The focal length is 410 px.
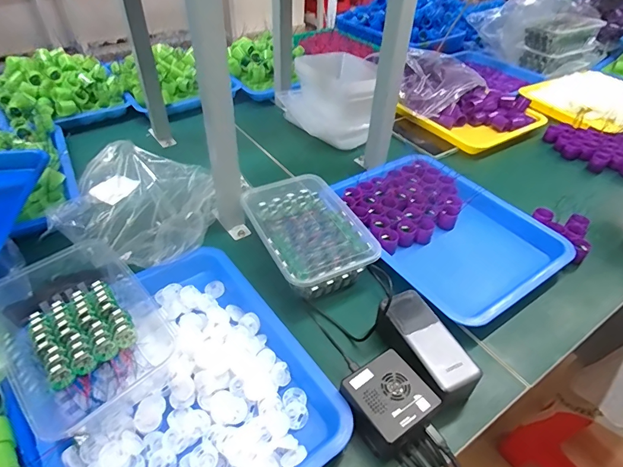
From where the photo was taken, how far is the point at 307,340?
536 millimetres

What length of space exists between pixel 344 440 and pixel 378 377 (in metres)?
0.070

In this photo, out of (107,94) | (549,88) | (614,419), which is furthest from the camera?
(549,88)

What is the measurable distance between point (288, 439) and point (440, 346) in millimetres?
192

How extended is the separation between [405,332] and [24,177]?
598mm

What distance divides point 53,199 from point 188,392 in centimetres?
44.2

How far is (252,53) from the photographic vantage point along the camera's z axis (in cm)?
104.7

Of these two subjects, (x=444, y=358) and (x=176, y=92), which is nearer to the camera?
(x=444, y=358)

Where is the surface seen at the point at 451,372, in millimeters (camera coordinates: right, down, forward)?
(148, 147, 429)

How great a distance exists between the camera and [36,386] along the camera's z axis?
416mm

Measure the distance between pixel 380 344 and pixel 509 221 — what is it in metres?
0.310

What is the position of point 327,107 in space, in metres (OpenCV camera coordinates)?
(0.032, -0.250, 0.805)

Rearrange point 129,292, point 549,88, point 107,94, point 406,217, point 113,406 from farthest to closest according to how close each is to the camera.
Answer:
point 549,88, point 107,94, point 406,217, point 129,292, point 113,406

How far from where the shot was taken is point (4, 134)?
700mm

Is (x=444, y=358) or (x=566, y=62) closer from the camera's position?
(x=444, y=358)

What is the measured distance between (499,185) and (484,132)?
17.9 cm

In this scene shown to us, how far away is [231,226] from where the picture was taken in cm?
65.4

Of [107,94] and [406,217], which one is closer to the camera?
[406,217]

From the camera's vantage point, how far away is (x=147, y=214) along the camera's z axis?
669 mm

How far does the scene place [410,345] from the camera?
1.513 feet

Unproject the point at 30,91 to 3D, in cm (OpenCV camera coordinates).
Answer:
(-58.6, -29.7, 84.7)

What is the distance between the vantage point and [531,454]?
1037mm

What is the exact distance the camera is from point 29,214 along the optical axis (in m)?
0.640
